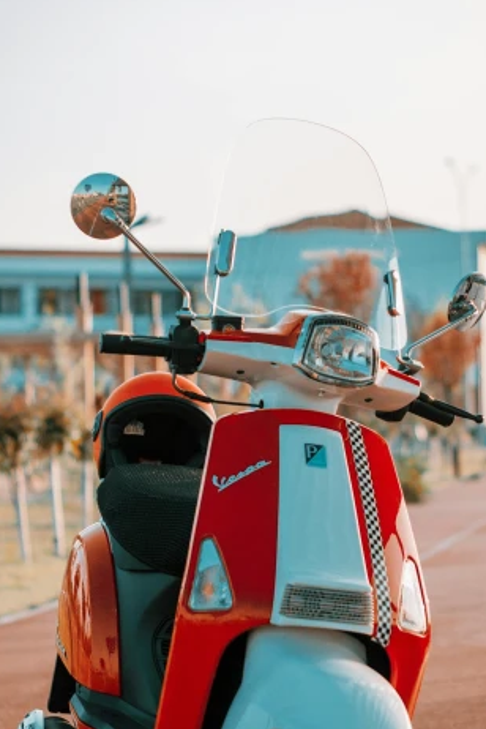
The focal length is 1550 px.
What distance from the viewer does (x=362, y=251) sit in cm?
513

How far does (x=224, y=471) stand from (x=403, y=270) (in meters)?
1.80

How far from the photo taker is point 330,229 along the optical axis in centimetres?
515

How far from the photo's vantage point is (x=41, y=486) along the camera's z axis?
1501 inches

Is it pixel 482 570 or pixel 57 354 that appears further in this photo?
pixel 57 354

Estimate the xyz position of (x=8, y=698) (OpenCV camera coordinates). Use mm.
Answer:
(-1351, 1922, 8898)

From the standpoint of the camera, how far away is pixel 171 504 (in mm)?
4773

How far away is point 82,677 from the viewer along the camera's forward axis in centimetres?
484

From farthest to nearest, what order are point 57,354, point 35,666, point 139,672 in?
point 57,354
point 35,666
point 139,672

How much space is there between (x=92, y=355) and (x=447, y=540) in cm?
812

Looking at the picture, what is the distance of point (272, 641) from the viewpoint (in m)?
3.99

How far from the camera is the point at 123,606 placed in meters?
4.84

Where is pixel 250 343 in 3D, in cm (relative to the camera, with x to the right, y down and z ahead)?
(2, -6, 421)

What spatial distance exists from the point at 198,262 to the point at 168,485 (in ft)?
235

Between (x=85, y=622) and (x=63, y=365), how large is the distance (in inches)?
1047

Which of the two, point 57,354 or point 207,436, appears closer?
point 207,436

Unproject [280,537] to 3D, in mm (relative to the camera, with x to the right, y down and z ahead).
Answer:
(97, 454, 4060)

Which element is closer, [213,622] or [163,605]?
[213,622]

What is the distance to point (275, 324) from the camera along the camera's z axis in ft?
14.7

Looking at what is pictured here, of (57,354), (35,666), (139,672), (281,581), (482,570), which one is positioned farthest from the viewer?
(57,354)

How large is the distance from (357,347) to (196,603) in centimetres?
80

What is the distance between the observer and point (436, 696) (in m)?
8.72

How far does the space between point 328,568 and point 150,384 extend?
148 cm
